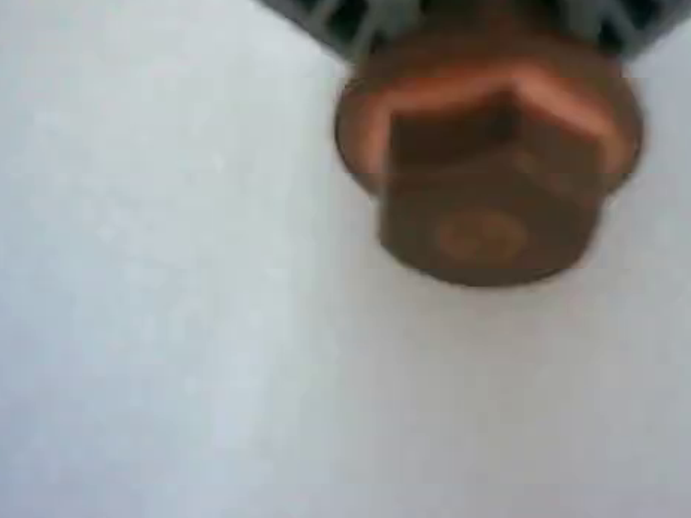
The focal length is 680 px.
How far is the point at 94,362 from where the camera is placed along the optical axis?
0.420 ft

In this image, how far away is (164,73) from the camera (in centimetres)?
9.4

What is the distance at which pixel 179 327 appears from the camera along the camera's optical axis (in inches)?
4.85

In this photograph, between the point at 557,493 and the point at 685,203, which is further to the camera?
the point at 557,493

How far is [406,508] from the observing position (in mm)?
154

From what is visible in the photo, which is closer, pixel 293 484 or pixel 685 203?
pixel 685 203

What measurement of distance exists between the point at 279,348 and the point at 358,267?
0.024 meters

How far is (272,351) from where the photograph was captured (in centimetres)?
12.7

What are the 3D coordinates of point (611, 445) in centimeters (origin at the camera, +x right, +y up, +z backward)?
(5.2, -3.7, -14.1)

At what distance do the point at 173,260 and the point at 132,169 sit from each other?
0.018 meters

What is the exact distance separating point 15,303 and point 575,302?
98 mm

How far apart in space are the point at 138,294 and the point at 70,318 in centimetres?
1.4

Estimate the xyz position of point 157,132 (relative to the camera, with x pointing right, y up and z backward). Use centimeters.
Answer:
(-2.8, 1.9, -10.0)

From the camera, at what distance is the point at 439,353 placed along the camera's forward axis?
4.97 inches

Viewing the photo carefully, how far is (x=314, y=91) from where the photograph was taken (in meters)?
0.096

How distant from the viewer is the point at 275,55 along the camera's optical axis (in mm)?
93

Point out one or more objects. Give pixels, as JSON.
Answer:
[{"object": "bolt", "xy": [488, 160]}]
